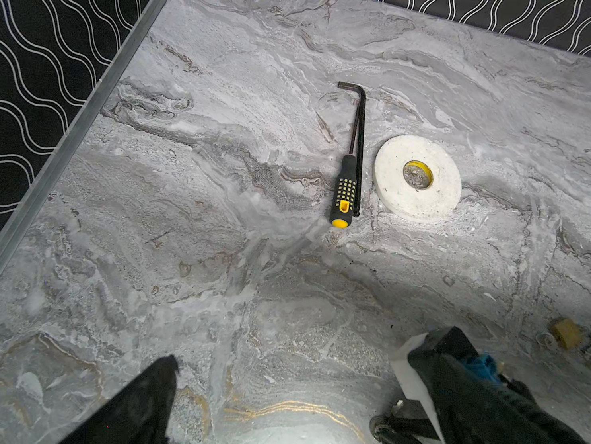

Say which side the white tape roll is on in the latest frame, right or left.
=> Right
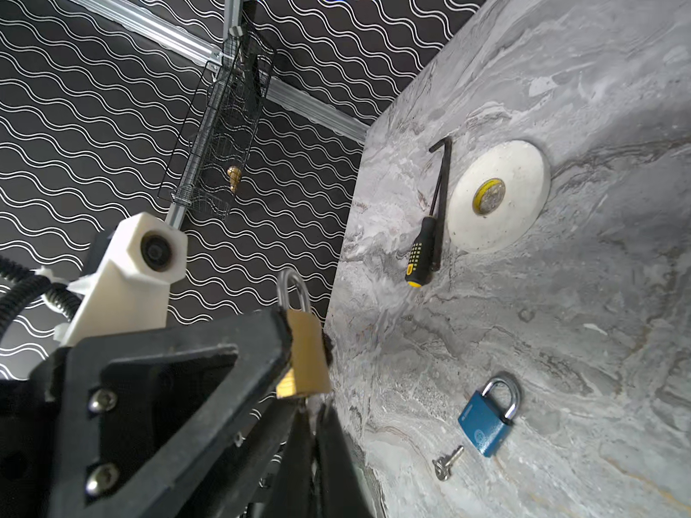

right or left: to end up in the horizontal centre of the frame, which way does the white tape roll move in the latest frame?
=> Left
